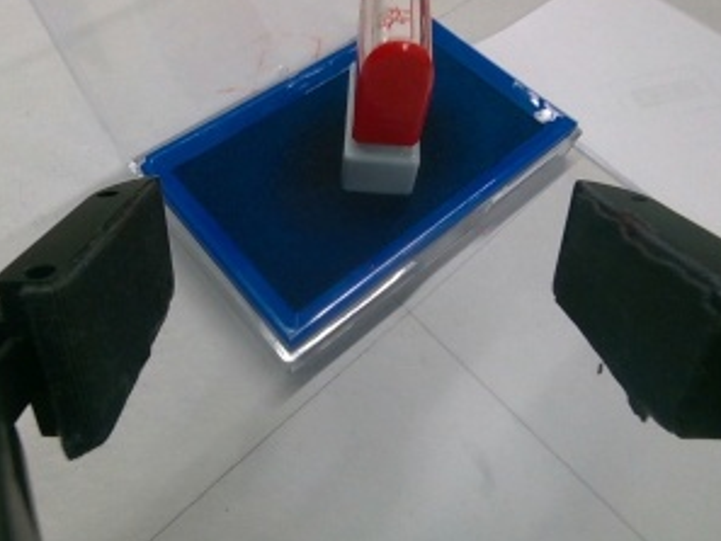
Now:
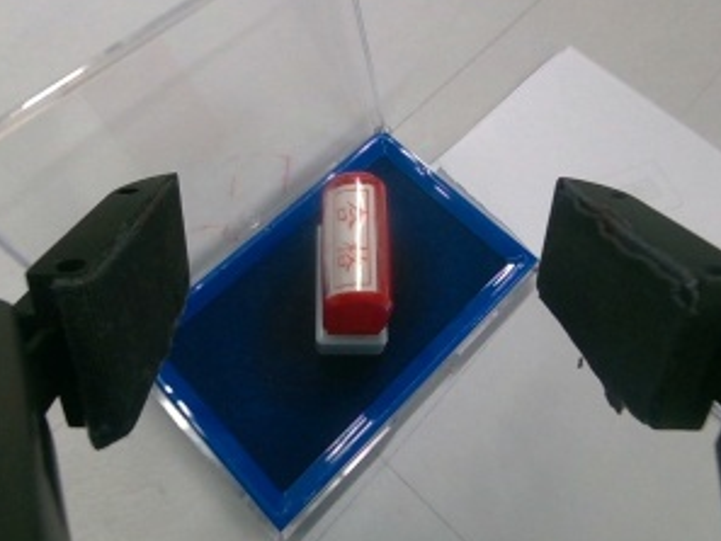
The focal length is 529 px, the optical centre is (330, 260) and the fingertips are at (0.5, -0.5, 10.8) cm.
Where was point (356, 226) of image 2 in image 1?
out of view
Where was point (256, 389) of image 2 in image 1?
[273, 215]
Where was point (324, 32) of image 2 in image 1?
out of view
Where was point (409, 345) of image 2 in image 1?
[439, 190]
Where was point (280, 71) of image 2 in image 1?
out of view
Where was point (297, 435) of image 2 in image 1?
[314, 261]
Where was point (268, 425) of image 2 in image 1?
[283, 249]
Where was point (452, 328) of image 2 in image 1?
[486, 176]
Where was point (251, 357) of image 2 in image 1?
[270, 187]
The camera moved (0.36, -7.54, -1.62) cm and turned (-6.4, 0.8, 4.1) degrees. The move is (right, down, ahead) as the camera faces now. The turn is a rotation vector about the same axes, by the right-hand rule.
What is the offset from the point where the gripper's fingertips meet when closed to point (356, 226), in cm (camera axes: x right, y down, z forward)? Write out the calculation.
In image 1: out of view, so can't triangulate
Depth: about 15.8 cm
Right of the camera = (x - centre x) * depth / focal length = (356 - 330) * 15.8 / 529 = 0.8 cm
Down from the camera = (y - centre y) * depth / focal length = (226 - 260) * 15.8 / 529 = -1.0 cm
Offset = (right, down, depth) - fingertips = (0.8, -1.0, 15.8) - (0.5, -0.5, 10.8) = (0.3, -0.5, 5.0) cm
Between the fingers? no
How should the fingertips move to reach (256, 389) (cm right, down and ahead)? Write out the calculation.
In image 1: (273, 215)
Lens distortion: small
Corrected for the turn = (273, 215) rotated by (6.4, -0.8, -4.1) degrees = (259, 159)
Parallax in y = 159 - 389 = -230 px
Pixels from centre = 159 - 260 = -101 px
Depth = (focal length * move down - pixels from centre * move ahead) / parallax = (529 * (-7.54) - (-101) * (-1.62)) / (-230) = (-3988.66 - 163.62) / (-230) = -4152.28 / (-230) = 18.1 cm
Right of the camera = (x - centre x) * depth / focal length = (256 - 330) * 18.1 / 529 = -2.5 cm
Down from the camera = (y - centre y) * depth / focal length = (389 - 260) * 18.1 / 529 = 4.4 cm
Offset = (right, down, depth) - fingertips = (-2.5, 4.4, 18.1) - (0.5, -0.5, 10.8) = (-3.0, 4.9, 7.3) cm
Between the fingers? no
